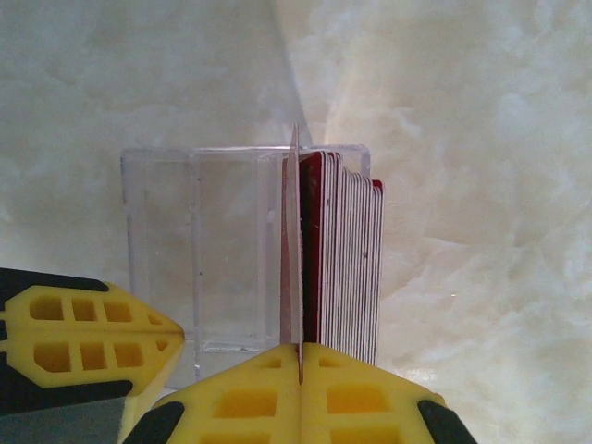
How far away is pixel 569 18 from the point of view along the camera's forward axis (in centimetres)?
16.7

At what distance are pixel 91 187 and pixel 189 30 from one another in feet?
0.327

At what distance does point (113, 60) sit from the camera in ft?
0.626

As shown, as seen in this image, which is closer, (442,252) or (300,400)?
(300,400)

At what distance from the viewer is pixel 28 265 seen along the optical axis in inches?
8.32

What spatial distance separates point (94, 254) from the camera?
0.676 feet

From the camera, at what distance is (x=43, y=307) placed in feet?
0.399

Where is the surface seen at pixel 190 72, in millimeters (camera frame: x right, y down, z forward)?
(-55, -79, 187)

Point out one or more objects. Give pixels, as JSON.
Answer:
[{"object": "clear acrylic box", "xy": [185, 250]}, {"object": "pale thin card", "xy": [296, 240]}]

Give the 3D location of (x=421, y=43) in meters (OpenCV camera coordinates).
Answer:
(0.061, -0.088, 0.175)

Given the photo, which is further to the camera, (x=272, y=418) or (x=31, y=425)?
(x=31, y=425)

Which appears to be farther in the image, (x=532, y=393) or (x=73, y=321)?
(x=532, y=393)

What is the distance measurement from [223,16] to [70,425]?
0.602ft

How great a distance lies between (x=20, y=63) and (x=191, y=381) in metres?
0.200

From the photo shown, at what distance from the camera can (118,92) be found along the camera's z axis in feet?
0.632

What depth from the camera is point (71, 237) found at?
206 mm

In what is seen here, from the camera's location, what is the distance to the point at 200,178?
7.64 inches

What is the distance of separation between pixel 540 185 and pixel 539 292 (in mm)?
55
